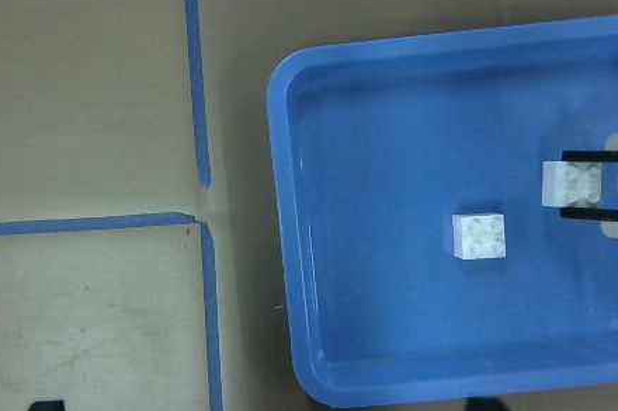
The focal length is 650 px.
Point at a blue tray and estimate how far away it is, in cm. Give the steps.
Position in the image: (400, 135)
Edge pixels: (463, 32), (499, 392)
Size in pixels = √((499 − 463)² + (392 − 32)²) = 362 px
Actual size ≈ 26.5 cm
Depth = focal length × actual size ÷ size in pixels = 650 × 26.5 ÷ 362 = 47.6 cm
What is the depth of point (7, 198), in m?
0.515
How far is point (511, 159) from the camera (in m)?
0.504
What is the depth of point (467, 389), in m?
0.476
